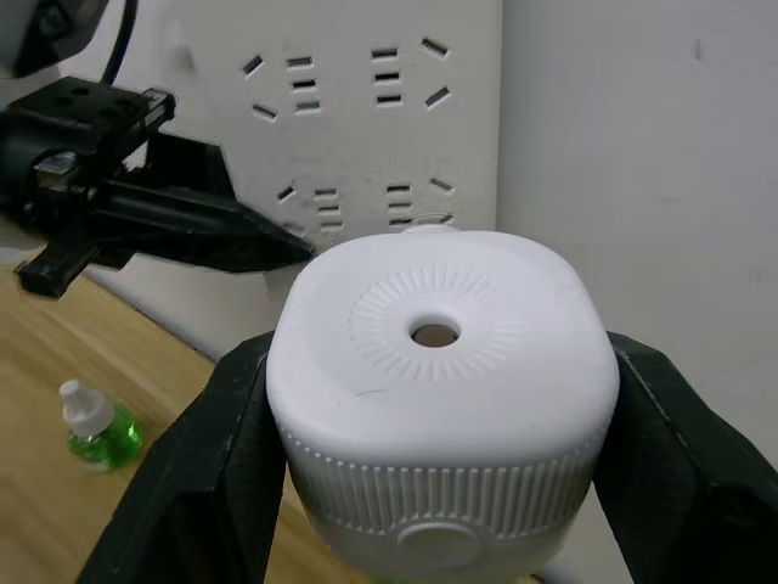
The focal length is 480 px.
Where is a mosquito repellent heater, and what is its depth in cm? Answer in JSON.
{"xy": [432, 353], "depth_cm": 7.6}
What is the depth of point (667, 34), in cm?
12.2
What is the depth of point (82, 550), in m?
0.310
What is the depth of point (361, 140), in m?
0.154
